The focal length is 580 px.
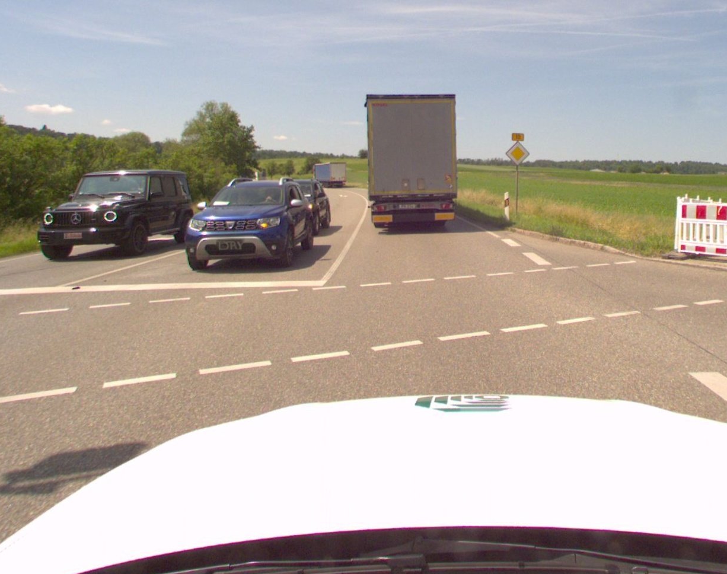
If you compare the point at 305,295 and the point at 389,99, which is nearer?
the point at 305,295

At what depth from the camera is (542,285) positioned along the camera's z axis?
826 cm

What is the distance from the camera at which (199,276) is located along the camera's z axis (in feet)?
34.2

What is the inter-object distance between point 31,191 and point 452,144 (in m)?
22.7

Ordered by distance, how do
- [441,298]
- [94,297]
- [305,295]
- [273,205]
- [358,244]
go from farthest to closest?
[358,244] → [273,205] → [94,297] → [305,295] → [441,298]

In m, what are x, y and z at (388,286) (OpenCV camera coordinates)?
(0.43, -0.03, 8.70)

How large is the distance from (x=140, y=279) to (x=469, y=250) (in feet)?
20.5

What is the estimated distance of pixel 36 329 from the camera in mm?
7061

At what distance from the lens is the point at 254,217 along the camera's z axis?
10.4 meters

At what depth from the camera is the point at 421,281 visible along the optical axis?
29.2 ft

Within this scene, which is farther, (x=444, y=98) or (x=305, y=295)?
(x=444, y=98)

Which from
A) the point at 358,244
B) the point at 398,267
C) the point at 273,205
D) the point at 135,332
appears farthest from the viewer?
the point at 358,244

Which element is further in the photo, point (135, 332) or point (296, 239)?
point (296, 239)

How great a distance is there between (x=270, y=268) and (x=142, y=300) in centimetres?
281

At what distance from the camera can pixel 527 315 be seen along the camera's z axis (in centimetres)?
656

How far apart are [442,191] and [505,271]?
6.54 m

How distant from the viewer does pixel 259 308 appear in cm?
764

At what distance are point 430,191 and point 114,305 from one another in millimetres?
9472

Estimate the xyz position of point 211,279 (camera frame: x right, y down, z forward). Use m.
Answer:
(-2.34, -0.17, 9.87)

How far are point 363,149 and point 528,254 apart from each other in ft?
20.4

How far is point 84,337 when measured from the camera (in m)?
6.52

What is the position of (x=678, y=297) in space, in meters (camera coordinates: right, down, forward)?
(4.12, 0.18, 7.11)

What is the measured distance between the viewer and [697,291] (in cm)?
742
